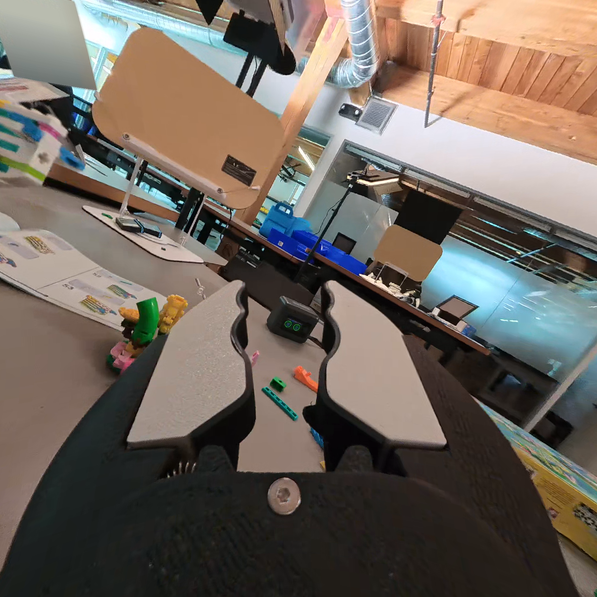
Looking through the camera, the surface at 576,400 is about 3.8 m away.
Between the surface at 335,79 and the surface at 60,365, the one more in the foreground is the surface at 60,365.
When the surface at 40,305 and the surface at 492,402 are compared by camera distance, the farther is the surface at 492,402.
